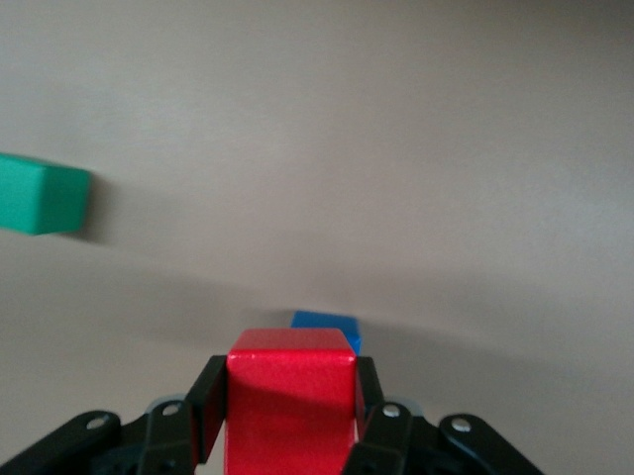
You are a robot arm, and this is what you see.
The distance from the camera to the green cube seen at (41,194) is 26.2 cm.
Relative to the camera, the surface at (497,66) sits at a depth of 28.1 cm.
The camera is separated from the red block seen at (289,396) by 14.4 cm.
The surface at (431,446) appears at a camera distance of 10.6 cm.
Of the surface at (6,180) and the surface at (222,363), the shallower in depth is the surface at (222,363).
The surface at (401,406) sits 11.6 cm from the camera.
